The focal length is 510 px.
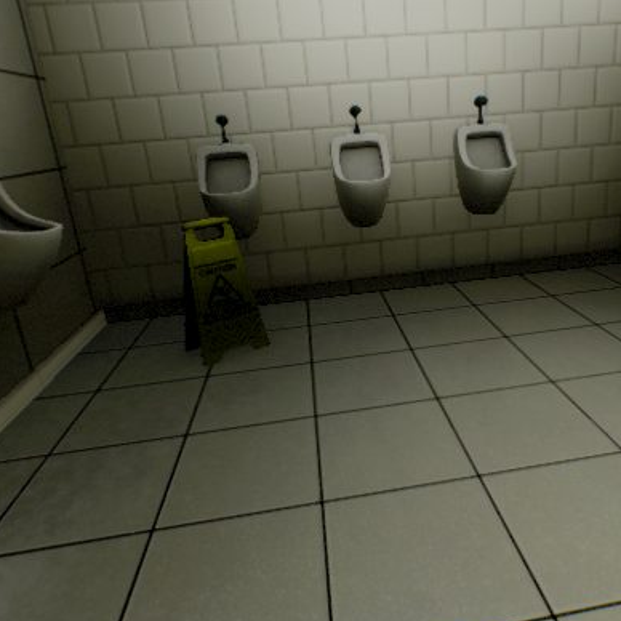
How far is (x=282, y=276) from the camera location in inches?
136

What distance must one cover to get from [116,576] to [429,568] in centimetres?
83

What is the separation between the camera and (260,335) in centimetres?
281

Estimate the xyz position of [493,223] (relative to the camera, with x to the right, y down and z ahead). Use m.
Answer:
(1.27, -0.60, 3.36)

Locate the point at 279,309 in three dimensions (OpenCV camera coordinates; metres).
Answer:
(-0.18, -0.02, 3.37)

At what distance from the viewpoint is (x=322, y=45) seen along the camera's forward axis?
298 cm

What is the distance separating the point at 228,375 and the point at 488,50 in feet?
8.14

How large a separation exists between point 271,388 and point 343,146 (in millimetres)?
1588

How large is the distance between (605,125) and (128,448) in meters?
3.36

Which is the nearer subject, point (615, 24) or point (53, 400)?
point (53, 400)

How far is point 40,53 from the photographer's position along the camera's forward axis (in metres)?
2.99

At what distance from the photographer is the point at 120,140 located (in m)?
3.15

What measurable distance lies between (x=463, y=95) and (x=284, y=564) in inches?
111

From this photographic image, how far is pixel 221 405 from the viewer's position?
2.28m

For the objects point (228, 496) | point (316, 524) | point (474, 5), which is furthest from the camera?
point (474, 5)

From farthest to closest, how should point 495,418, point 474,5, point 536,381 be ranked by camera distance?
point 474,5 > point 536,381 > point 495,418

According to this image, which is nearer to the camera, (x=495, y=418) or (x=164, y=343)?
(x=495, y=418)

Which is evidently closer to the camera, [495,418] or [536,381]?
[495,418]

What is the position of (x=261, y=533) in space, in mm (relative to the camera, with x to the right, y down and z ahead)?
(-128, 634, 1541)

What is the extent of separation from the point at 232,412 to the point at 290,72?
2.02 meters

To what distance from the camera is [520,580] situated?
1.24m

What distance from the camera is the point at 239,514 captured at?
1632 mm

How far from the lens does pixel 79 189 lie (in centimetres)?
324
